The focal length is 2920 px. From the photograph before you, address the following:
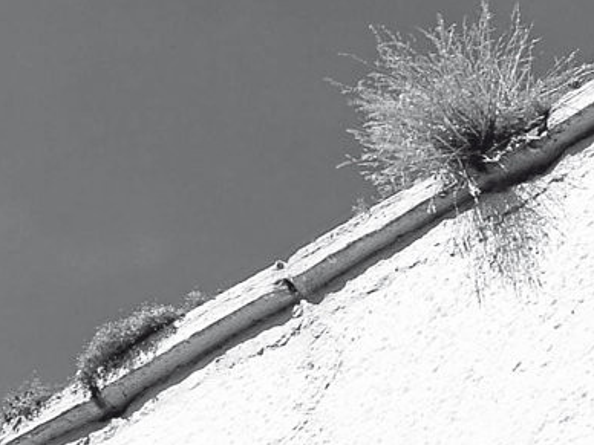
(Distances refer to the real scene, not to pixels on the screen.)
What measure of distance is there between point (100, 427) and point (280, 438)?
3.55 feet

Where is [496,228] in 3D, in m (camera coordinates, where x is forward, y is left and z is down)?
(8.91, -0.61, 0.02)

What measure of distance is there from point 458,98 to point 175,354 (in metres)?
1.50

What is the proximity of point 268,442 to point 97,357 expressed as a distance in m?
1.11

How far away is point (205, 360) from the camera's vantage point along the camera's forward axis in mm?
9868

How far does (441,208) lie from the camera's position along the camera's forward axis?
916 centimetres

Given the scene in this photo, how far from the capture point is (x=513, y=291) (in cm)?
871

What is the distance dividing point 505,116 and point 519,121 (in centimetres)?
5

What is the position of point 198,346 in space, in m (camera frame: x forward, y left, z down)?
(9.88, 0.33, 0.42)

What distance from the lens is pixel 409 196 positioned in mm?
9257

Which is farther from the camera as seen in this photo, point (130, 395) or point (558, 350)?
point (130, 395)

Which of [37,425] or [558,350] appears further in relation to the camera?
[37,425]

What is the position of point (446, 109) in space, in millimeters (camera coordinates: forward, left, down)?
(9104, -466, -353)

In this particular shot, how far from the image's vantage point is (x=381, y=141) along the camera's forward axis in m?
9.31

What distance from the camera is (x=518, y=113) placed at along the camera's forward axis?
9010 mm

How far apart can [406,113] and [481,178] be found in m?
0.32

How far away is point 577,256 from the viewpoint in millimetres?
8587

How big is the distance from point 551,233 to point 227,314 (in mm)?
1458

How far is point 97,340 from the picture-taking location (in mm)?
10235

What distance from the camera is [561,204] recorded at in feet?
28.8
